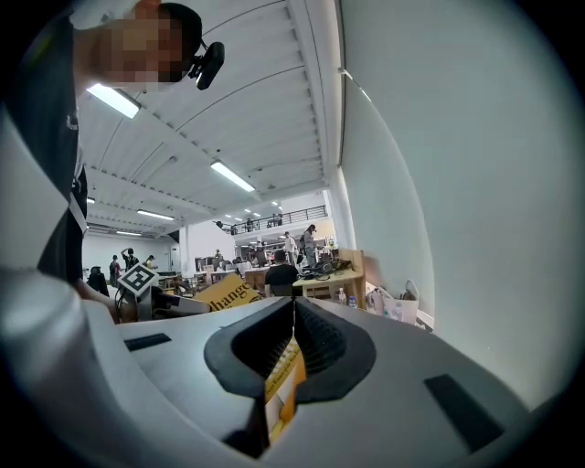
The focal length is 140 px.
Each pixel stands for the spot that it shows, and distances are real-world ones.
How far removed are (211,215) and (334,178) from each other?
158.31 inches

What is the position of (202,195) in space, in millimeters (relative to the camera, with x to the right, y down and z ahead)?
(-2415, -889, 3239)

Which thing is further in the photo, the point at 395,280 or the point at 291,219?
the point at 291,219

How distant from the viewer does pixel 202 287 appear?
4.117 metres

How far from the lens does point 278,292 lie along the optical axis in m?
1.898

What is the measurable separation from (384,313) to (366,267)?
86.7cm

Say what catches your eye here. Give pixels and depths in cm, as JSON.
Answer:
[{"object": "book", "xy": [229, 292], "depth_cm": 28.3}]

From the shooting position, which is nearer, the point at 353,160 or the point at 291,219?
the point at 353,160

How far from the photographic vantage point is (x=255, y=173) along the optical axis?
2.801m

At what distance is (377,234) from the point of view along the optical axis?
132.3 cm

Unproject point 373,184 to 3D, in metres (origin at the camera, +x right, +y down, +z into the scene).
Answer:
(0.756, -0.421, 1.172)

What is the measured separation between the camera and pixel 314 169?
9.927ft

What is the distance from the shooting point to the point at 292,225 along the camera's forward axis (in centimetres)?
492.2

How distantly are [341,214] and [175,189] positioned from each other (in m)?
3.707

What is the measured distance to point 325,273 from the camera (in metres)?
1.704

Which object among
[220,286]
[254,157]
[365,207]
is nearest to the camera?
[220,286]

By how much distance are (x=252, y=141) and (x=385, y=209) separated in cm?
204.4

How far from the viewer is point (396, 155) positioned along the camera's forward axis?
2.281 ft
